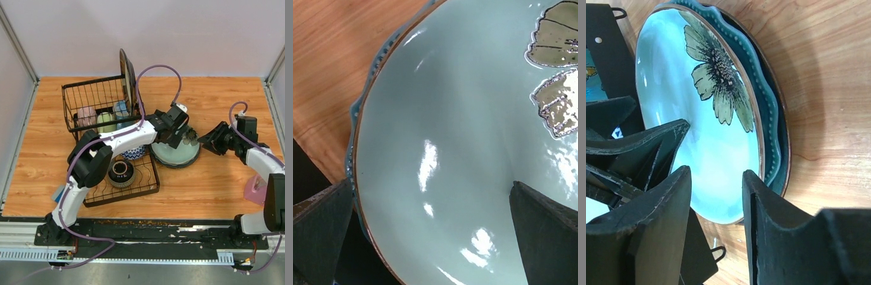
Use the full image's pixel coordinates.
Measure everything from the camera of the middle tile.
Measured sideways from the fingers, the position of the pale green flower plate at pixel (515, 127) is 4.4 cm right.
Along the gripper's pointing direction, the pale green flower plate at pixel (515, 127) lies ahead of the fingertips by 2.1 cm.
